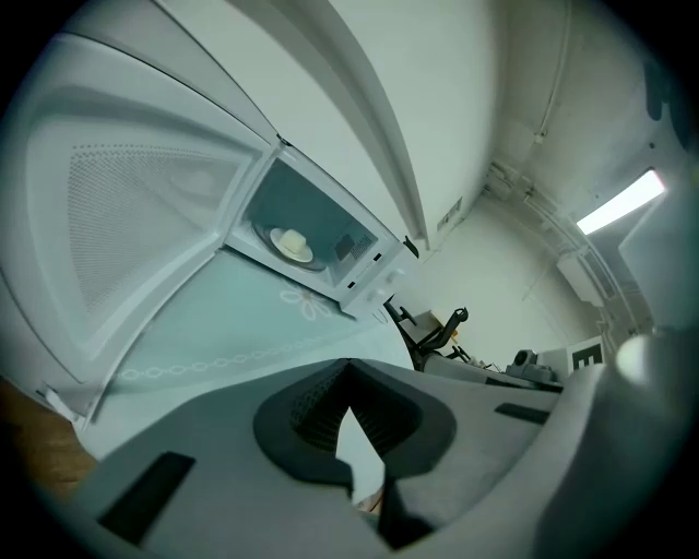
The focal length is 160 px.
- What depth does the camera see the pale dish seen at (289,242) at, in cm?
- About 39 centimetres.
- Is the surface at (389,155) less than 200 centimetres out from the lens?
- yes
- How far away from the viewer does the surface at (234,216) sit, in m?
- Roughly 0.27 metres.
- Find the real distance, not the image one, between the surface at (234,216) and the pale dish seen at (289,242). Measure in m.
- Roughly 0.15 metres.
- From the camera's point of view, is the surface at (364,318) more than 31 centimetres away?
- yes
